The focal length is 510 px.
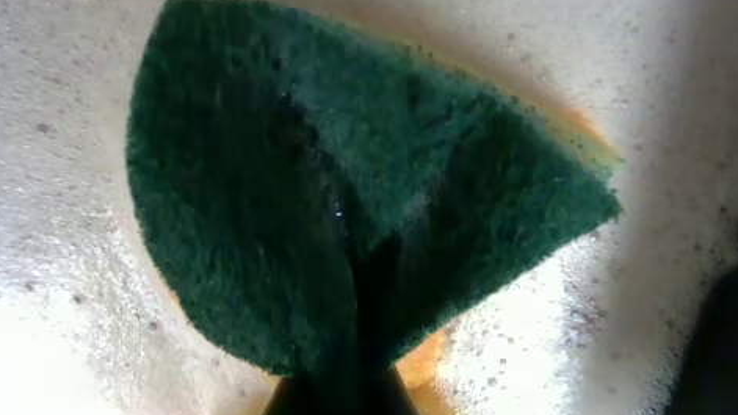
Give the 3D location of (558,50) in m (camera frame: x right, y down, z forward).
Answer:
(0.035, -0.029, 0.093)

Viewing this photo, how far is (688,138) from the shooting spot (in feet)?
0.327

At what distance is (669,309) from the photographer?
0.112 meters

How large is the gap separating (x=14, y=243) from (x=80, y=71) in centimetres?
3.8

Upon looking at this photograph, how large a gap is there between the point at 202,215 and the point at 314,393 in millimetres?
35

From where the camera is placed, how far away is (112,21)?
0.087m

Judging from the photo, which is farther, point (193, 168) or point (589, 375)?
point (589, 375)

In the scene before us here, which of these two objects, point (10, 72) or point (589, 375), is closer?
point (10, 72)

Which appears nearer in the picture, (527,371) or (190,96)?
(190,96)

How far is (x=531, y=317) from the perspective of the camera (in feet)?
0.364

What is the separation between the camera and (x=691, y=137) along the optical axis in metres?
0.100

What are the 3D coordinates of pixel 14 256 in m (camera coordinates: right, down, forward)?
(-0.071, 0.010, 0.099)

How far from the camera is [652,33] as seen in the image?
3.66 inches

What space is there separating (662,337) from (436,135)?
72mm

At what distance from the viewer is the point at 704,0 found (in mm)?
92

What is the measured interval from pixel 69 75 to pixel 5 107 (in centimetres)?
1.4

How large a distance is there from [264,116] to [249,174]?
0.010 meters

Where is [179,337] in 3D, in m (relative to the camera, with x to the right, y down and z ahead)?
(-0.041, 0.028, 0.107)

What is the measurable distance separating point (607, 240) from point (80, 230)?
0.106 meters

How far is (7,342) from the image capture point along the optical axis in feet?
0.340

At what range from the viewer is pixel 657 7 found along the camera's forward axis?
9.2 centimetres
